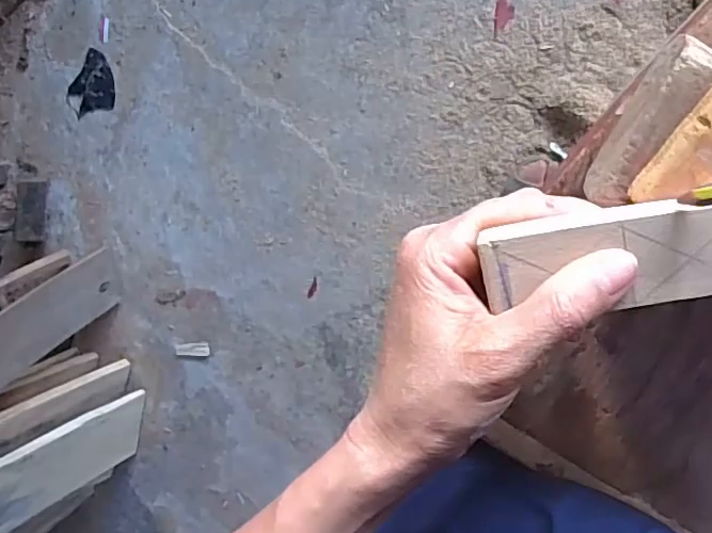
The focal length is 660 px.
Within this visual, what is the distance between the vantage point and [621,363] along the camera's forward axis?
1.000ft

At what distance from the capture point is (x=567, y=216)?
0.764 feet

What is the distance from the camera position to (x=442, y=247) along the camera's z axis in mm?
241

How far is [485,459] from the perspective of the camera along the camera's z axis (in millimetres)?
347

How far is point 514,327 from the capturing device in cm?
21.7

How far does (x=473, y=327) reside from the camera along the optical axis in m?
0.23

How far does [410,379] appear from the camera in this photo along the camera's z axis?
0.24 meters

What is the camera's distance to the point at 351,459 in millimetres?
253
